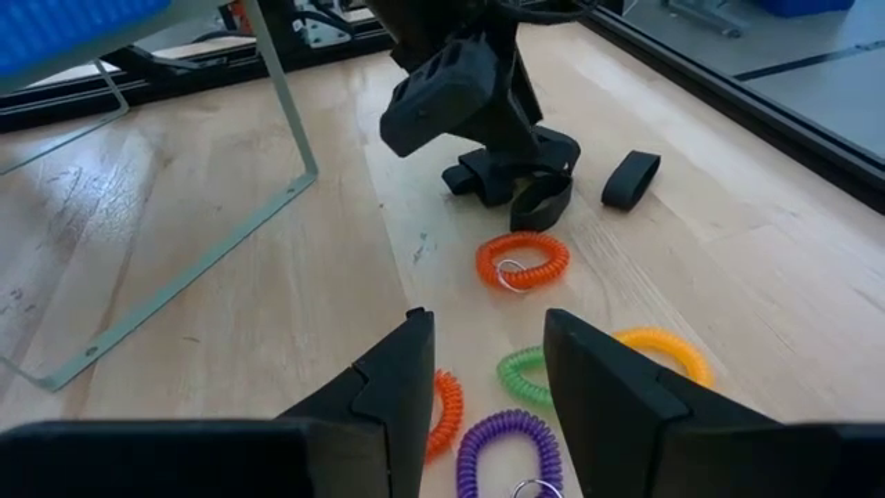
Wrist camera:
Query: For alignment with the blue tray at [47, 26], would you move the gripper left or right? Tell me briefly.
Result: Left.
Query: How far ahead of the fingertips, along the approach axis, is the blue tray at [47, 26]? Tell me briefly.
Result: Approximately 0.111 metres.
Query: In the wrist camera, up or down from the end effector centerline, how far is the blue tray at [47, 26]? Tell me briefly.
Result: That's 0.079 metres up, gripper frame.
